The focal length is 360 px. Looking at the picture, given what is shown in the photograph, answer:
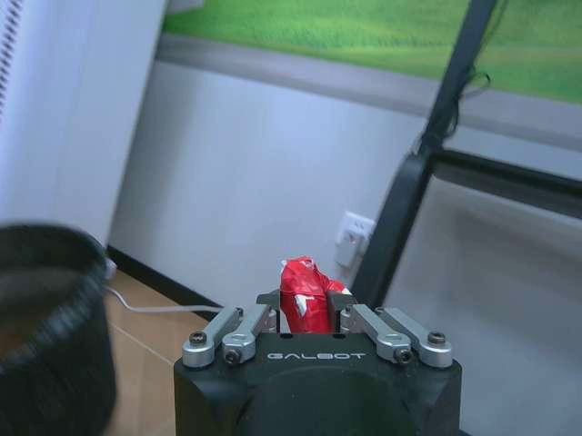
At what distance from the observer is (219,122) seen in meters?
1.023

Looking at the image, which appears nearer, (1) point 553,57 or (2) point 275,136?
(1) point 553,57

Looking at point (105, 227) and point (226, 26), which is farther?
point (226, 26)

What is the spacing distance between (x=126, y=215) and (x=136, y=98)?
0.466m

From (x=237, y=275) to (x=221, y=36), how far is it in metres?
0.686

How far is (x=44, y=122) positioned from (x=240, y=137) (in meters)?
0.464

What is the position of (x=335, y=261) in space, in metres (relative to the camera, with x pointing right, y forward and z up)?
(0.120, 0.886, -0.100)

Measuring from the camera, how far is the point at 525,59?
2.367 feet

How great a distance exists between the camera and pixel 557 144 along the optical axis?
70.1 cm

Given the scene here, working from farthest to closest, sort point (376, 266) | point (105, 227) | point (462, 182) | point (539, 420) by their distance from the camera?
1. point (105, 227)
2. point (539, 420)
3. point (462, 182)
4. point (376, 266)

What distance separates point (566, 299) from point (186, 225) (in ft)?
3.101

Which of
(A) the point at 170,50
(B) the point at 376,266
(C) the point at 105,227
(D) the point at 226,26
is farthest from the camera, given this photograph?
(A) the point at 170,50

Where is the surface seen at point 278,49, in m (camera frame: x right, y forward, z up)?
(-0.021, 0.944, 0.458)

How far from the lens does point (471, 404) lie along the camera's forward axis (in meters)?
0.766

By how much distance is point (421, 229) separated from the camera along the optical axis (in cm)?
80.7

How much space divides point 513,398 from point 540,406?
47 millimetres

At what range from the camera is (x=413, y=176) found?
58.2 cm

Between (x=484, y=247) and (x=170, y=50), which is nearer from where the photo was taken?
(x=484, y=247)

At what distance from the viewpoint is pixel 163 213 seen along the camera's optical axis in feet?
3.659

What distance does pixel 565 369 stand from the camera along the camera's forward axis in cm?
69.9

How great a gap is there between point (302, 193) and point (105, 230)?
0.511 m

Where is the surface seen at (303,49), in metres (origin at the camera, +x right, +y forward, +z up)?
(0.043, 0.916, 0.444)

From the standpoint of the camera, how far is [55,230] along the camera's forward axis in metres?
0.467
